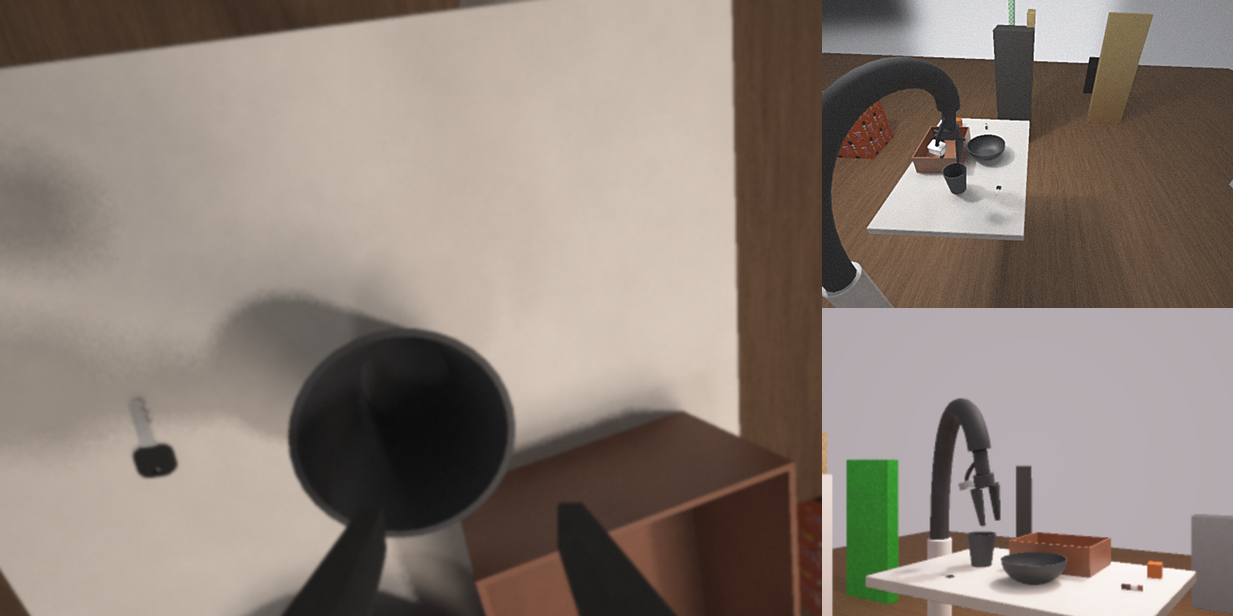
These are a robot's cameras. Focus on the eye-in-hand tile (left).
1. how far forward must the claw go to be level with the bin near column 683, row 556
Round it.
approximately 16 centimeters
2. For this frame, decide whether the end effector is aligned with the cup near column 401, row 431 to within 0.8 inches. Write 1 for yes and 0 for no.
0
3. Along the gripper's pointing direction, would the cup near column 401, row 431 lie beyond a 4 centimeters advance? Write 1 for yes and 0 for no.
1
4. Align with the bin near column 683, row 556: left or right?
right
